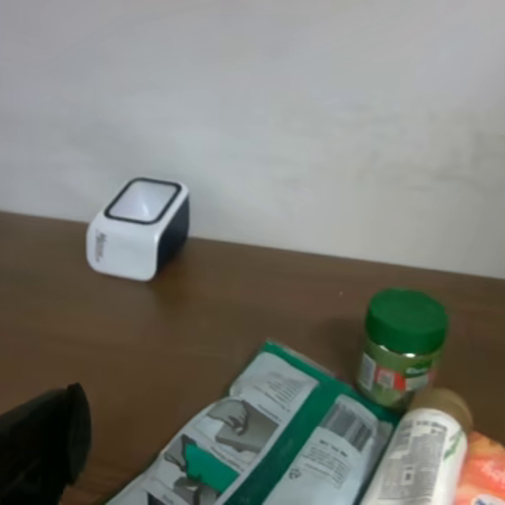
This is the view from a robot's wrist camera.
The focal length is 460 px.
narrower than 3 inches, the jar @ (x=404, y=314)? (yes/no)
Yes
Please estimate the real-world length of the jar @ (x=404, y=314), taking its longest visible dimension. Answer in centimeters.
Roughly 9.8 centimeters
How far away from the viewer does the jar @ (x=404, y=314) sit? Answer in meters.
Roughly 0.365 meters
